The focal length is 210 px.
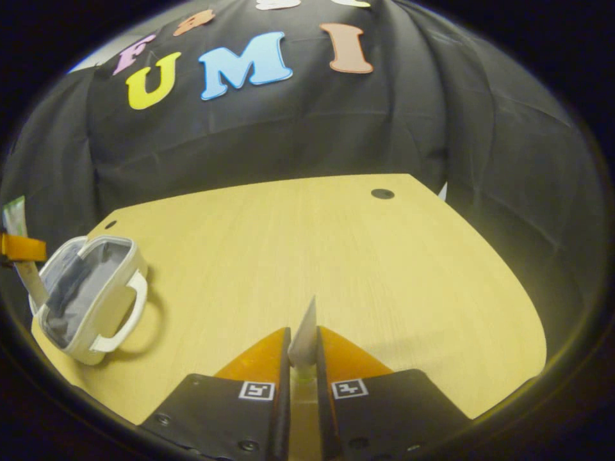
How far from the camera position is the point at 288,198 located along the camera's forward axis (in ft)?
1.549

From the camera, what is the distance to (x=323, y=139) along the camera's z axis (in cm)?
62.8

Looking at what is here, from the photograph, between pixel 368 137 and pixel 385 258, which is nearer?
pixel 385 258

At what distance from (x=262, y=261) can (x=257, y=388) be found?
0.244 meters

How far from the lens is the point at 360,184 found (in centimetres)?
50.8

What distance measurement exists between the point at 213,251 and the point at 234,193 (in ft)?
0.859

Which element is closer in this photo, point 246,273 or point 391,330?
point 391,330

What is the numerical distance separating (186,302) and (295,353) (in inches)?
8.36

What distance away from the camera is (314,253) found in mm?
306

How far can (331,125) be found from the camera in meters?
0.599

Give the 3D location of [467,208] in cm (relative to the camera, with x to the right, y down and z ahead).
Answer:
(55.3, -9.1, 54.2)

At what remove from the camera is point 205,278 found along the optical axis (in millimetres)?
275

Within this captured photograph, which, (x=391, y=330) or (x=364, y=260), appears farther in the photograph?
(x=364, y=260)

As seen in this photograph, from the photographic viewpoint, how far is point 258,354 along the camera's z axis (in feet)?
0.321

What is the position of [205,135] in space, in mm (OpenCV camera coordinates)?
(-365, -397, 605)

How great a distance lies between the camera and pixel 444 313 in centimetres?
18.6

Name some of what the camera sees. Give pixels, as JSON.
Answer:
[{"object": "small grey tube", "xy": [304, 333]}, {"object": "suitcase", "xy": [110, 314]}]

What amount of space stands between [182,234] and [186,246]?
0.199 feet
